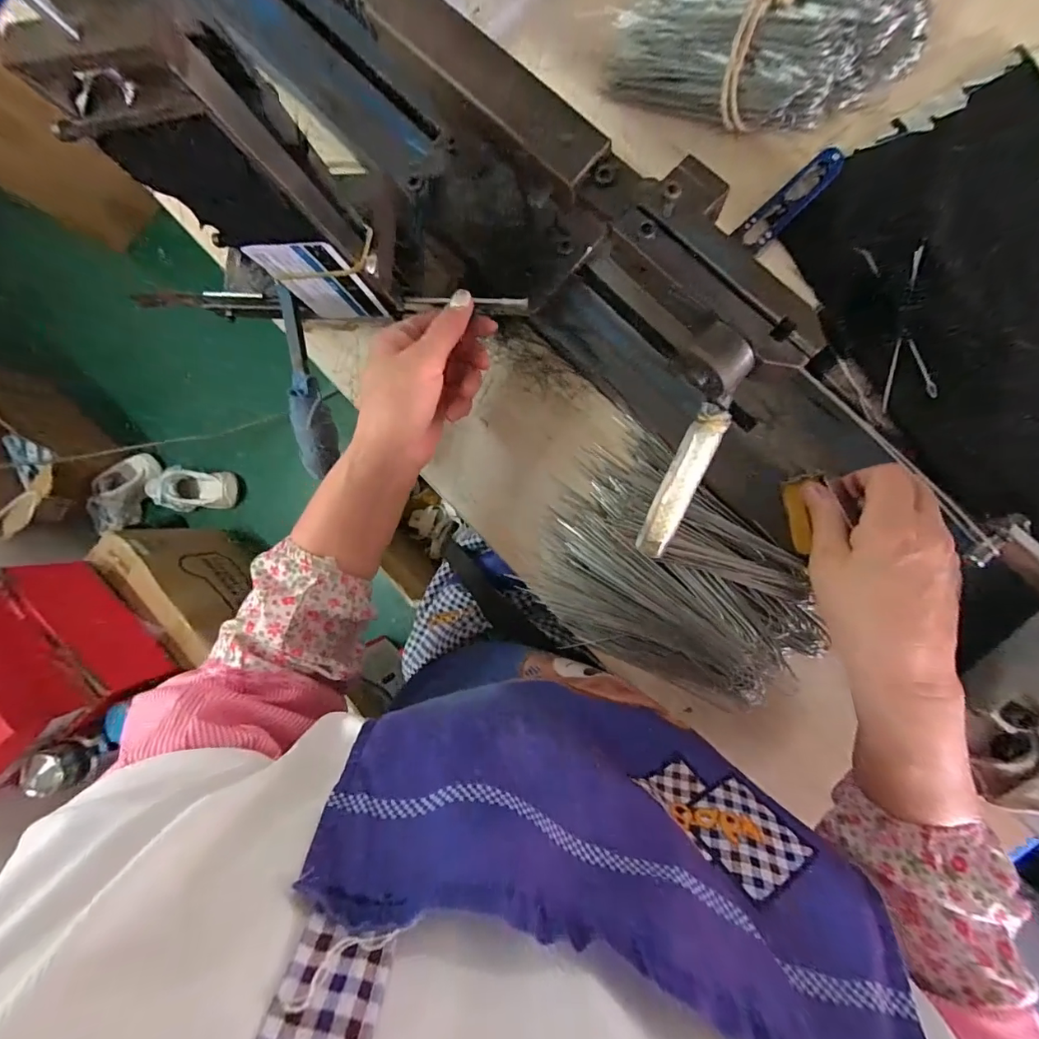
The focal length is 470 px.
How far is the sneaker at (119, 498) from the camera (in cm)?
118.7
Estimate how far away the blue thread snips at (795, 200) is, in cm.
36.3
